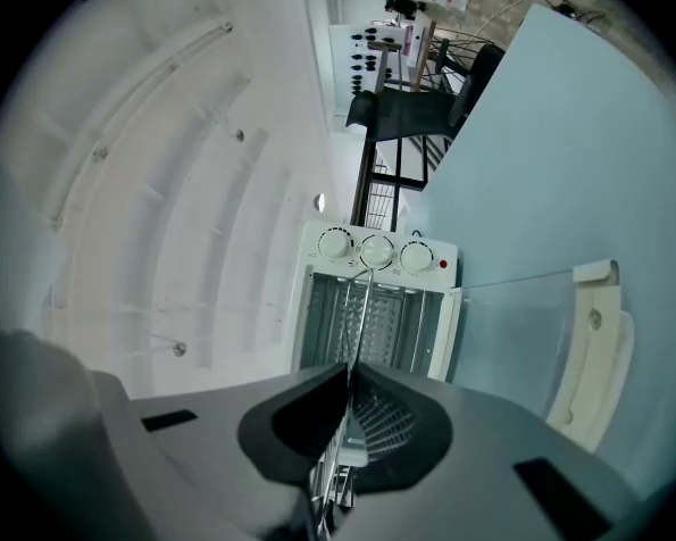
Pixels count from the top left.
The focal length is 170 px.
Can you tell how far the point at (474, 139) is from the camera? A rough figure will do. 9 inches
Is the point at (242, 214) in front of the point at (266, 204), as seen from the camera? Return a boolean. true
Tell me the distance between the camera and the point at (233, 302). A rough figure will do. 138 inches
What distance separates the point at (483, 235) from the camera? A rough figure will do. 8 inches
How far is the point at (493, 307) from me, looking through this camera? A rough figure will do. 6 inches
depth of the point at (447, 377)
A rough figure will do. 9 inches
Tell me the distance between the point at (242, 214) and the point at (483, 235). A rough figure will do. 166 inches
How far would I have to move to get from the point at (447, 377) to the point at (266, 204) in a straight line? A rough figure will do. 192 inches
